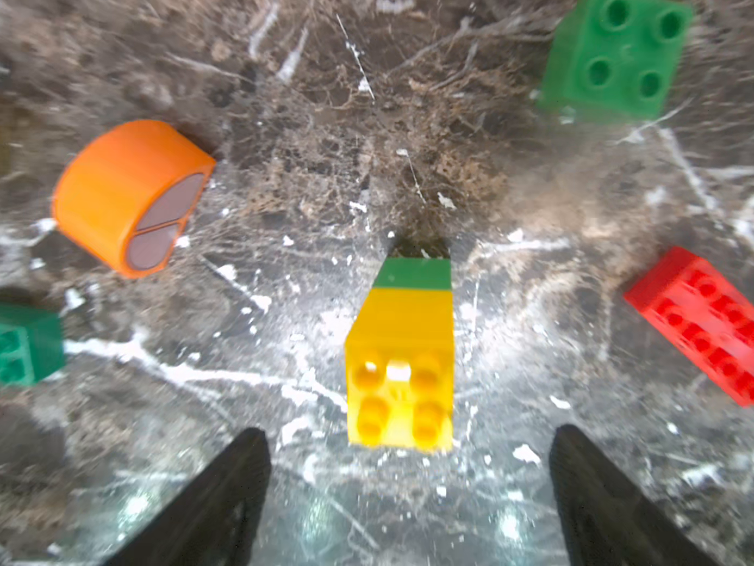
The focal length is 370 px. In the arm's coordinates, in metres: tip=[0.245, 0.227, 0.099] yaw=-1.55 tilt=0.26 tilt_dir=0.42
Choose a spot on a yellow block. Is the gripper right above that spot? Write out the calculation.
Yellow block: pixel (399, 344)
Where the gripper would land: (416, 419)
Offset right in the picture ≈ -0.005 m
Offset up in the picture ≈ 0.020 m
Picture right, in the arm's axes = (cos(yaw), sin(yaw)) = (cos(-1.55), sin(-1.55)) = (0.021, -1.000)
Picture up, in the arm's axes = (-sin(yaw), cos(yaw)) = (1.000, 0.021)
Move = offset right × picture right + offset up × picture up = -0.005 × (0.021, -1.000) + 0.020 × (1.000, 0.021) = (0.020, 0.005) m
Goal = tip + move = (0.245, 0.227) + (0.020, 0.005) = (0.265, 0.232) m
Length of the move = √(0.020² + 0.005²) = 0.021 m
Lined up (within 0.02 m)? 0.021 ≥ 0.02, so no
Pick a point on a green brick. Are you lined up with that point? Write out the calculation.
Green brick: pixel (406, 272)
Where the gripper would land: (416, 419)
Offset right in the picture ≈ -0.010 m
Offset up in the picture ≈ 0.022 m
Picture right, in the arm's axes = (cos(yaw), sin(yaw)) = (cos(-1.55), sin(-1.55)) = (0.021, -1.000)
Picture up, in the arm's axes = (-sin(yaw), cos(yaw)) = (1.000, 0.021)
Move = offset right × picture right + offset up × picture up = -0.010 × (0.021, -1.000) + 0.022 × (1.000, 0.021) = (0.022, 0.010) m
Goal = tip + move = (0.245, 0.227) + (0.022, 0.010) = (0.267, 0.237) m
Length of the move = √(0.022² + 0.010²) = 0.024 m
Lined up (within 0.02 m)? 0.024 ≥ 0.02, so no
